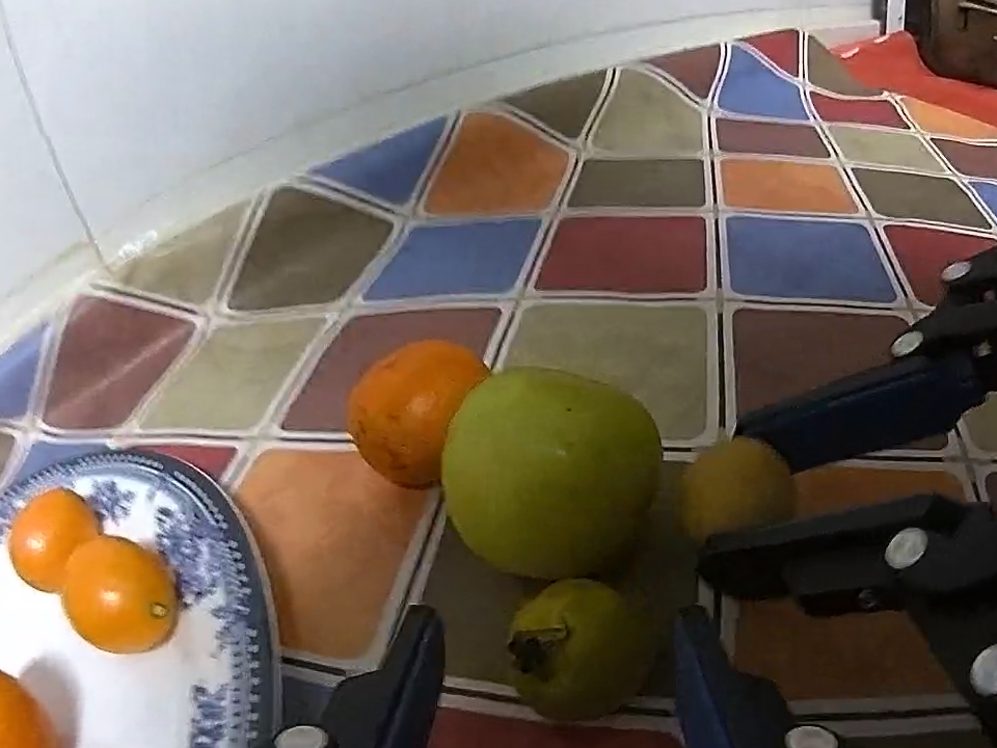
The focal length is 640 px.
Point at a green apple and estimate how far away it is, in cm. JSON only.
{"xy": [553, 459], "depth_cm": 12.8}
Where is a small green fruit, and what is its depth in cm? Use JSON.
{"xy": [582, 646], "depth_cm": 11.5}
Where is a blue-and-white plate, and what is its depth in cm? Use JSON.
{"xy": [184, 708], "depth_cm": 13.0}
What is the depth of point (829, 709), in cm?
12.1
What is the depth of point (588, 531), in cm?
13.0
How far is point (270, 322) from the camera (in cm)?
25.7
